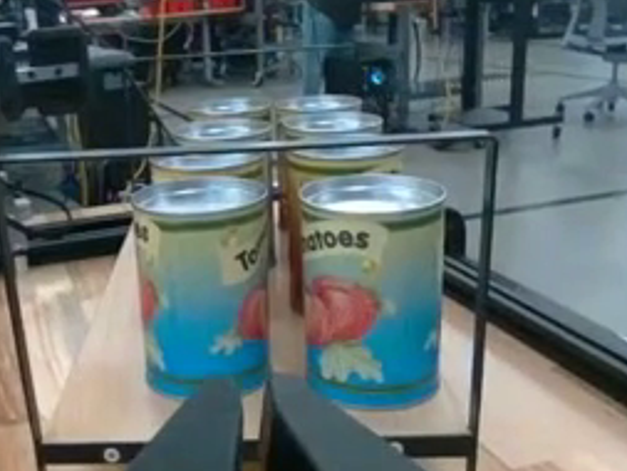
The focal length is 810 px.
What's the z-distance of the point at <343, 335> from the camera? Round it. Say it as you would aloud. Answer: Thirty-nine centimetres.
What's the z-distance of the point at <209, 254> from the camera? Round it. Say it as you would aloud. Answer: Thirty-eight centimetres.
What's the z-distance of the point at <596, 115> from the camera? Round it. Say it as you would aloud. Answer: Five hundred fifteen centimetres.
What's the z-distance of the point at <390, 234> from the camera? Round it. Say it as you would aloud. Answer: Thirty-seven centimetres.
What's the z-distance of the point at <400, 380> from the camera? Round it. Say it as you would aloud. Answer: Forty centimetres.
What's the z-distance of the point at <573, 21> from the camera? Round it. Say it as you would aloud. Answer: Five hundred eleven centimetres.
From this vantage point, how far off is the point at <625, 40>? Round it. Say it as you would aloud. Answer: Five hundred three centimetres.
